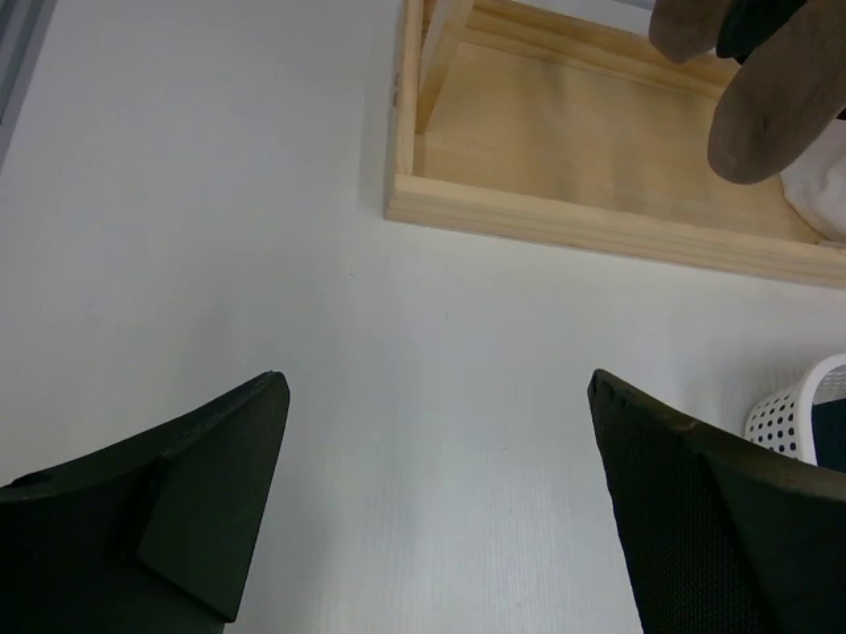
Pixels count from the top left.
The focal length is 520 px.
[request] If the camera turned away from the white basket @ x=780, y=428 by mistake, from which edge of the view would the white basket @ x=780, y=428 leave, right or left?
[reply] right
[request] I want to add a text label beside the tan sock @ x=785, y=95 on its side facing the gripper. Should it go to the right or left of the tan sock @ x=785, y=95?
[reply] left
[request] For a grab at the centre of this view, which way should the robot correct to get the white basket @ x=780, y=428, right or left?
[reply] right
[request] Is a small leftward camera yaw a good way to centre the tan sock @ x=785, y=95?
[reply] no
